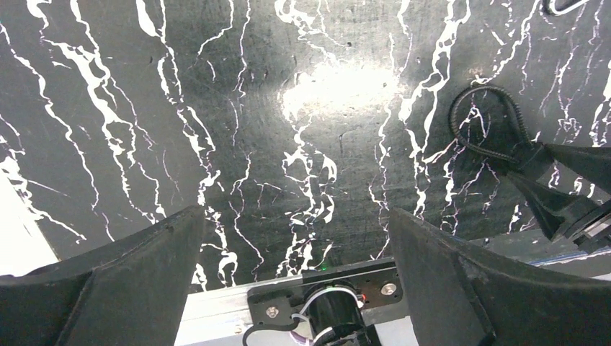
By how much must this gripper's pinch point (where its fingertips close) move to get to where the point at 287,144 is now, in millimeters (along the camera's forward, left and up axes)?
(138, 9, 47)

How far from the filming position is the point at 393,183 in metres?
0.327

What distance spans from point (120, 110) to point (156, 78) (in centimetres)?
4.1

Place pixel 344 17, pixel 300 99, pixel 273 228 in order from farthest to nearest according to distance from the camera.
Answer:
pixel 273 228 → pixel 300 99 → pixel 344 17

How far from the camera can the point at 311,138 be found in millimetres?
288

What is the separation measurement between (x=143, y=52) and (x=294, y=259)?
25.2cm

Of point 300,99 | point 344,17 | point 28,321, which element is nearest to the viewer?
point 28,321

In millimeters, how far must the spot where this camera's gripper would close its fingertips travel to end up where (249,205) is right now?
170

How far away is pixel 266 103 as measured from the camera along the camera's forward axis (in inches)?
10.45

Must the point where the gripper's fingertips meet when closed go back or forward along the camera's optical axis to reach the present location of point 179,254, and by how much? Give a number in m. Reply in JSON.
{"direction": "back", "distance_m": 0.029}

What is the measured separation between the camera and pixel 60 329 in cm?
6.2

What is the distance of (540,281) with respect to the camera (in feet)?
0.200

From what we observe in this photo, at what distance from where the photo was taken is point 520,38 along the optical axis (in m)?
0.273

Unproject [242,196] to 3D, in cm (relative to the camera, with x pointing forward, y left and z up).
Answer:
(30.6, 5.6, -2.0)

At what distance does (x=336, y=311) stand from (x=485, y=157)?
23.1cm

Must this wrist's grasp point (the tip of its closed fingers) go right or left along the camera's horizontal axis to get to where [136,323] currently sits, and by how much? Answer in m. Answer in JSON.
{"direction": "left", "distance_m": 0.045}

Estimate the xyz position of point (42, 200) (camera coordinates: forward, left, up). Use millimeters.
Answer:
(276, 231, -22)

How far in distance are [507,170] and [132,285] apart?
376mm

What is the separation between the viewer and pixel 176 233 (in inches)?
4.61

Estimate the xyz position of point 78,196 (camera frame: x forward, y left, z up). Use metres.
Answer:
(0.279, 0.201, -0.019)

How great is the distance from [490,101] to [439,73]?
66 millimetres

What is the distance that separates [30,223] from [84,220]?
0.046 metres

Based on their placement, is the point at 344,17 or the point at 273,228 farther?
the point at 273,228

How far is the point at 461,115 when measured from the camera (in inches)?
11.87

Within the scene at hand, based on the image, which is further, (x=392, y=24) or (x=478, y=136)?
(x=478, y=136)

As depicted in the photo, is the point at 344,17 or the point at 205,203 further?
the point at 205,203

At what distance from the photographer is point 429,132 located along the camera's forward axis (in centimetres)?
30.4
